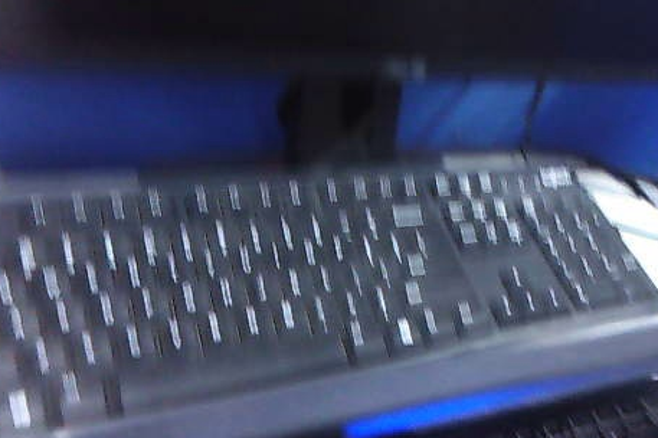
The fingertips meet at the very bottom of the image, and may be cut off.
* **axial distance tip to the separate black keyboard located at <113, 303> (inches):** 7.4
* **the separate black keyboard located at <113, 303> sideways distance from gripper (inches; positive means right):** -5.4
